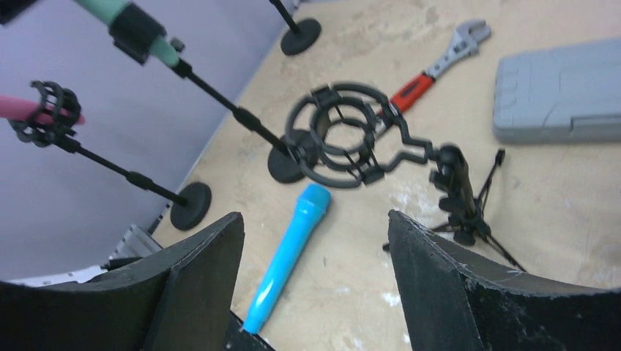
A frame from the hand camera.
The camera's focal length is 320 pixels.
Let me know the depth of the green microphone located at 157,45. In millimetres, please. 340
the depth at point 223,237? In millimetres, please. 117
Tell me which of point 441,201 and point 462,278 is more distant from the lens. point 441,201
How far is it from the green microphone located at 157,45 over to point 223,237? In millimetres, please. 310
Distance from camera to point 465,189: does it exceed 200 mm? yes
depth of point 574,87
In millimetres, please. 356
